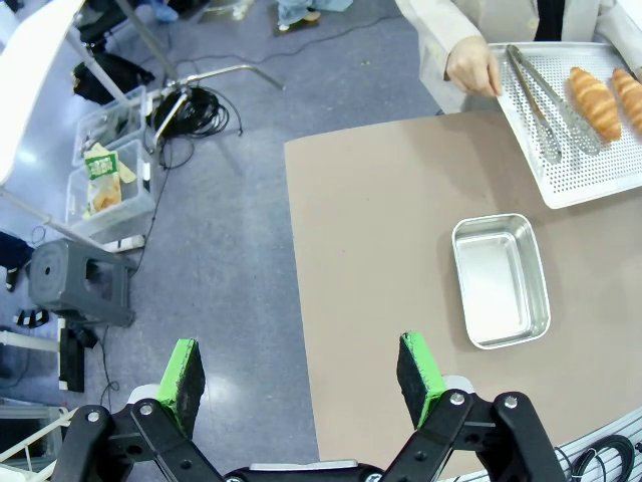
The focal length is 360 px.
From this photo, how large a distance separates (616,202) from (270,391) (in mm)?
1261

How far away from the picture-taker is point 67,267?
46.50 inches

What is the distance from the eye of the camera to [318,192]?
1.955 ft

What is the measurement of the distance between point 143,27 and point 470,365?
168.1 centimetres

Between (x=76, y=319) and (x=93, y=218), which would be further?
(x=93, y=218)

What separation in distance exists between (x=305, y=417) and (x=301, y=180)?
0.99 metres

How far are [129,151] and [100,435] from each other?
1936 mm

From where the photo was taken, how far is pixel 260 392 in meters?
1.32

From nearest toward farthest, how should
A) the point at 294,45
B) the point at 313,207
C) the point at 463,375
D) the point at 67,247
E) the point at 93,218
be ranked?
the point at 463,375 < the point at 313,207 < the point at 67,247 < the point at 93,218 < the point at 294,45

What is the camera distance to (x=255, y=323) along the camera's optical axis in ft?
4.61

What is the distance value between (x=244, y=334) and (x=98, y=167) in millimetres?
1141

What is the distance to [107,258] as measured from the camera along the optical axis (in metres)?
1.44

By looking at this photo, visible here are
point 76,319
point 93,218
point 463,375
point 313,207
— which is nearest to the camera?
point 463,375

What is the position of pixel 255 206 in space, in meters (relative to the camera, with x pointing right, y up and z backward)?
(-0.287, 0.173, -1.566)

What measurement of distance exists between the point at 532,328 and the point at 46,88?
3.64 m

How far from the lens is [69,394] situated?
1.48 meters

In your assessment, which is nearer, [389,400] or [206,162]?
[389,400]

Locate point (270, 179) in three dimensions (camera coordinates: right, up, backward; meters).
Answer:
(-0.226, 0.298, -1.598)

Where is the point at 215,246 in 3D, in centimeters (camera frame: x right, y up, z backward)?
(-46.0, -0.2, -153.8)

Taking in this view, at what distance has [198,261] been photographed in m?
1.53

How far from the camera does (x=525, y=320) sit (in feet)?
1.59

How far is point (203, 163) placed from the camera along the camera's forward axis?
5.561 ft

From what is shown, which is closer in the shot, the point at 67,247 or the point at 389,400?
the point at 389,400
